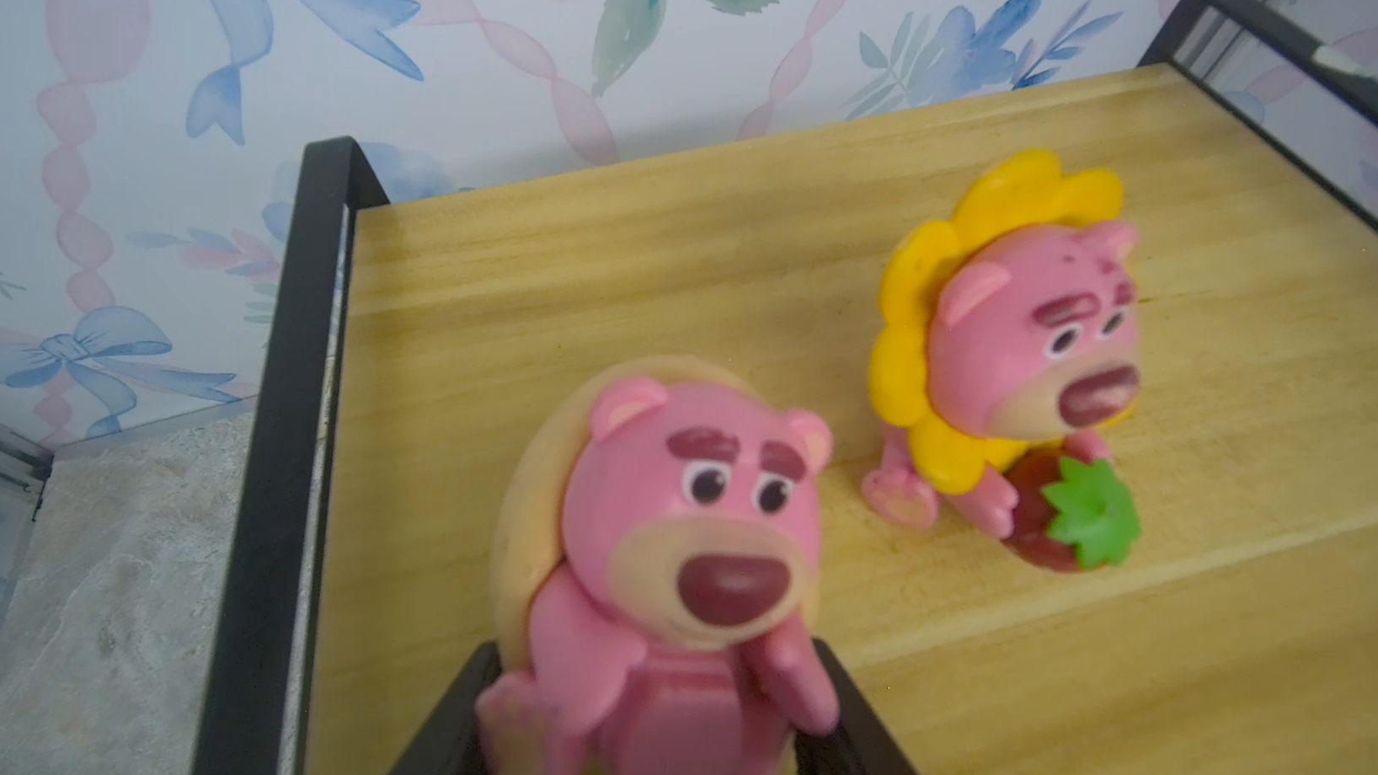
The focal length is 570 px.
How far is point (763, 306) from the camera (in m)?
0.155
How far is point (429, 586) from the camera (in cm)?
12.0
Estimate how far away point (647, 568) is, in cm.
7.6
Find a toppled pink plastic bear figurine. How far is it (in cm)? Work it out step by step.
Location: (1006, 360)
Opposite edges: (995, 535), (1018, 155)
Apparent size = √((1018 - 995)² + (535 - 155)²) = 381 px
Physical size ≈ 6.2 cm
Distance = focal length · physical size / apparent size = 570 · 6.2 / 381 = 9.3 cm
